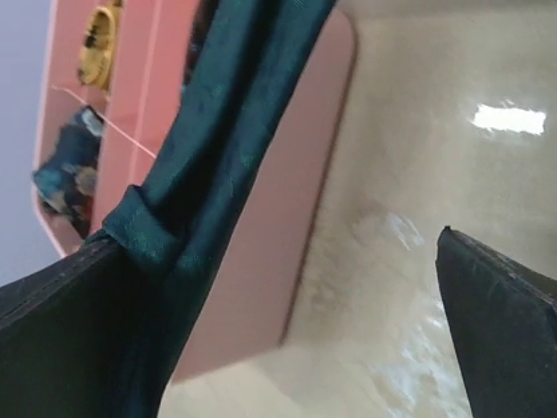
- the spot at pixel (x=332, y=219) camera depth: 0.299 m
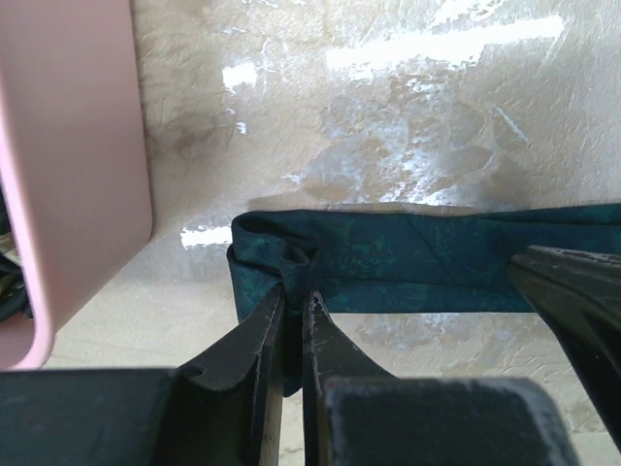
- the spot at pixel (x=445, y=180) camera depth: 0.166 m
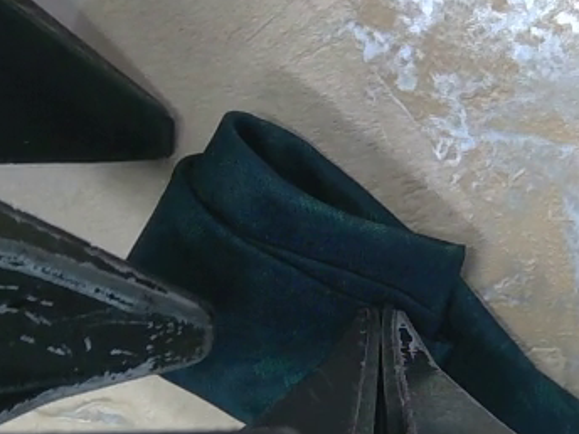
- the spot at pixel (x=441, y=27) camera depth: 0.144 m
